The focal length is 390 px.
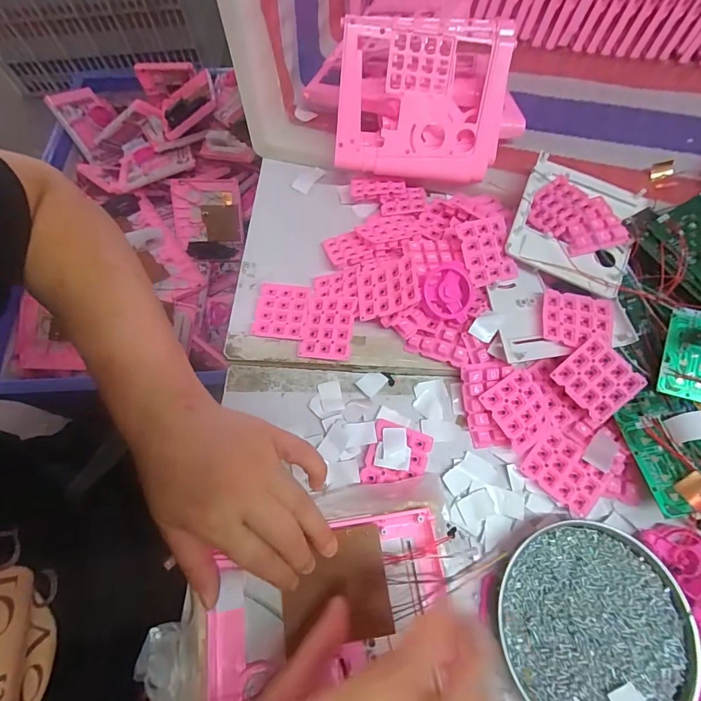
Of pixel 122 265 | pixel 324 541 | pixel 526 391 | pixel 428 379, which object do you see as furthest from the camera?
pixel 428 379

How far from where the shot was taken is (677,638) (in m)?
0.279

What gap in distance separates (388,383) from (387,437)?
0.055m

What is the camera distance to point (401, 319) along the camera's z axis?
14.19 inches

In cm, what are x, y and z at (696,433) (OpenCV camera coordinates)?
(26.7, 6.4, 30.3)

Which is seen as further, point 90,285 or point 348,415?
point 348,415

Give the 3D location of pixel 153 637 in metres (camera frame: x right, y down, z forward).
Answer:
(-0.137, 0.199, 0.272)

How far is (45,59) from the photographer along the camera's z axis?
1.461 meters

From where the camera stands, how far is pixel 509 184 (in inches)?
17.22

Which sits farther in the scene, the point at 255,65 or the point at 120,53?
the point at 120,53

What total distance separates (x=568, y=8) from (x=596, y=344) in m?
0.475

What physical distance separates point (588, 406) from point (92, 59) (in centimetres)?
197.5

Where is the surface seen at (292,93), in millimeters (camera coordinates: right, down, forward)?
(-68, -302, 462)

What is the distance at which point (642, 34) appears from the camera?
0.505 m

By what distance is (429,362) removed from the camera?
0.368 metres

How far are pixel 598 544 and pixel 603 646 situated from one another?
0.067m

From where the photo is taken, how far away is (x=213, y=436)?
0.253 meters

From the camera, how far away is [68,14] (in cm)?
136.6

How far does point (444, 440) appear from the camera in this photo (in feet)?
1.149

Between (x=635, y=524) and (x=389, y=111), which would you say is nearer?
(x=635, y=524)

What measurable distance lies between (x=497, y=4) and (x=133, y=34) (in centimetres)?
148.9

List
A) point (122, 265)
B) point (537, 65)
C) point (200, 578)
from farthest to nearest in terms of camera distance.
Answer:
point (537, 65)
point (122, 265)
point (200, 578)

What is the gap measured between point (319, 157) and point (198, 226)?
1.517 ft
